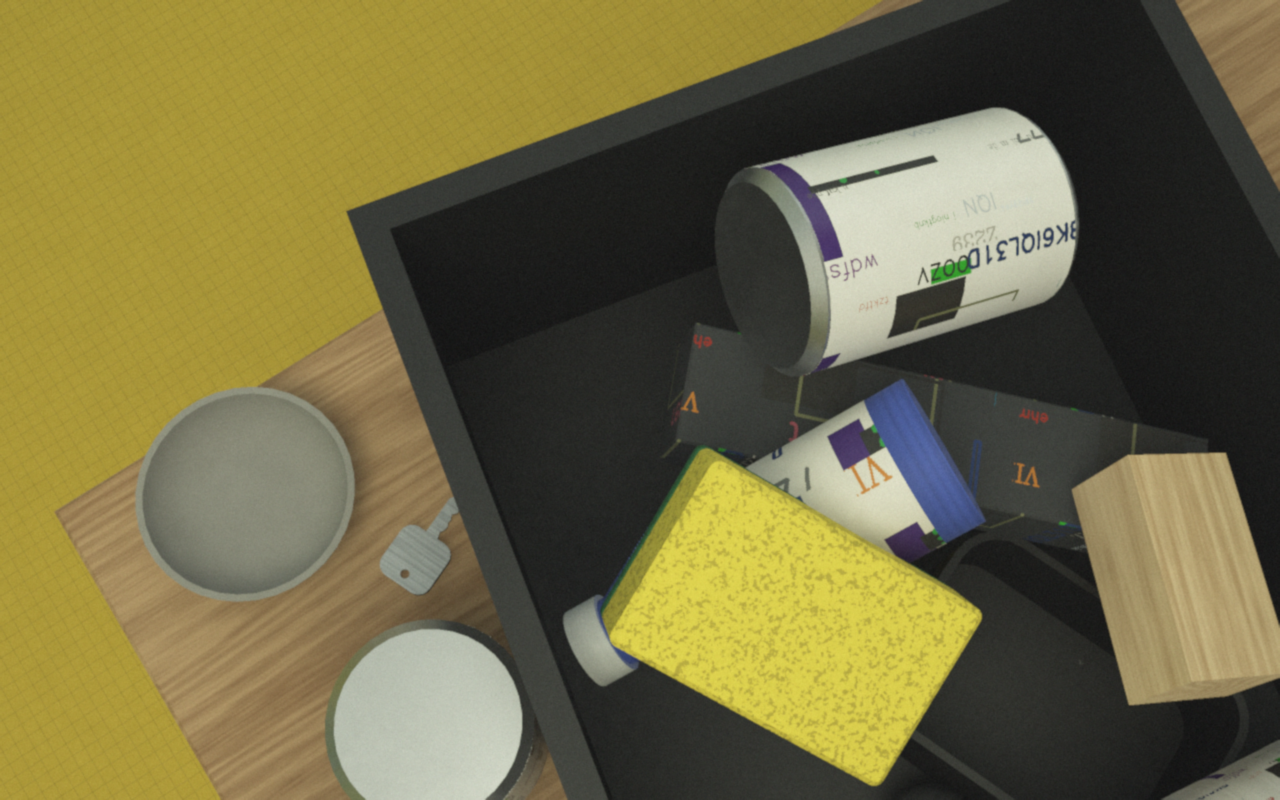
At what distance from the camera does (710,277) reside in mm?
692

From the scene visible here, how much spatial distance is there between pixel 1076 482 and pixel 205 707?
1.207ft

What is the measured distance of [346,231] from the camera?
4.642ft

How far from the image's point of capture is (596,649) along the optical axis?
1.756 feet

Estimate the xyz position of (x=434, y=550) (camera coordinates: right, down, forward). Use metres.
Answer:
(-0.089, 0.065, 0.658)

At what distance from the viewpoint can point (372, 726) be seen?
1.754 ft

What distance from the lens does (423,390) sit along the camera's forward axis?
504 mm

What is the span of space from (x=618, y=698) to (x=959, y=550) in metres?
0.157

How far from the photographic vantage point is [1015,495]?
0.560m

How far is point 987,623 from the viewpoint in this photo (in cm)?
64.9

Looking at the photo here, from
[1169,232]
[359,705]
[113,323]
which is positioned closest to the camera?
[359,705]

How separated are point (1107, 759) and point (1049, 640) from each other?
5.3 centimetres

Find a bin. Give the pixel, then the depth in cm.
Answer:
(1055, 695), 64.1 cm

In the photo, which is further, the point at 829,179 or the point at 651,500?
the point at 651,500

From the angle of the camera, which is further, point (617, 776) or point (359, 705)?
point (617, 776)

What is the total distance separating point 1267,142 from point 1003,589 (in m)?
0.252

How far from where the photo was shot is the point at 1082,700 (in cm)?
64.0

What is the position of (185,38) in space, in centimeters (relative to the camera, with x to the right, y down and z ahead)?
(-43.7, -34.7, 146.5)

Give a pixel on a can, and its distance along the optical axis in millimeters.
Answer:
[894, 238], 502 millimeters
